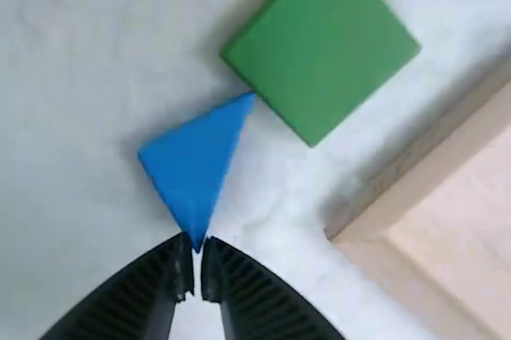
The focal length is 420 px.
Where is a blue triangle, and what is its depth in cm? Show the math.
Position in the image: (193, 165)
Edges: (145, 143), (227, 173)
Size in the image = sqrt((227 - 145)**2 + (173 - 143)**2) = 87 px
True size ~ 2.5 cm
Distance from the camera = focal length * true size / size in the image = 420 * 2.5 / 87 = 12.1 cm
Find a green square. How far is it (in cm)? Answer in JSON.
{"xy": [322, 49], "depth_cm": 10.8}
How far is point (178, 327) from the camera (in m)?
0.14
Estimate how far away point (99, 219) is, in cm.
13.0
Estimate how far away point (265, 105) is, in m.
0.12
